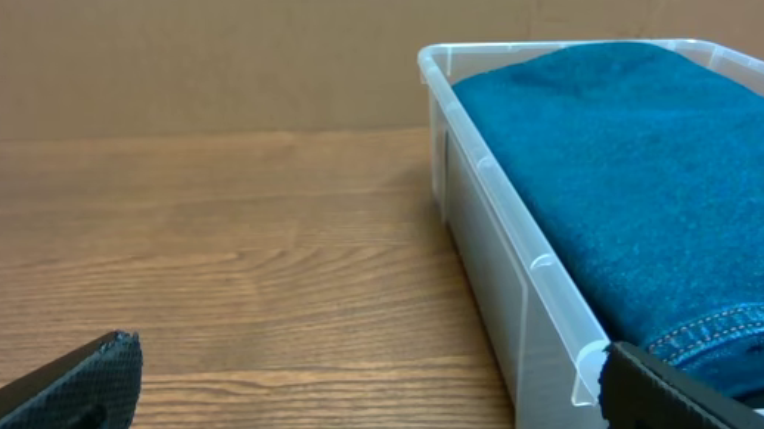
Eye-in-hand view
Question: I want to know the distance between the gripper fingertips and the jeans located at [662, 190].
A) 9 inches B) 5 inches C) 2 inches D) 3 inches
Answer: A

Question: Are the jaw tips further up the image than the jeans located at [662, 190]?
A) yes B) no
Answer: B

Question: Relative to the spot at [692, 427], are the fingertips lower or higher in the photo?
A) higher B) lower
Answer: A

